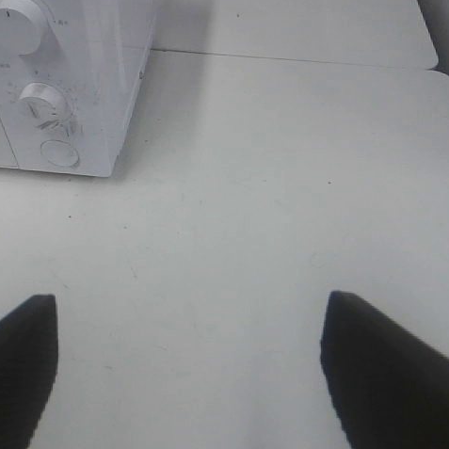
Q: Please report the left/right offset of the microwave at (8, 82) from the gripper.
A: Measured left/right from the fingertips, the microwave at (8, 82) sits 143 millimeters to the left.
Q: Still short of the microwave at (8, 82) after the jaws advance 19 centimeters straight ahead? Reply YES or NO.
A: YES
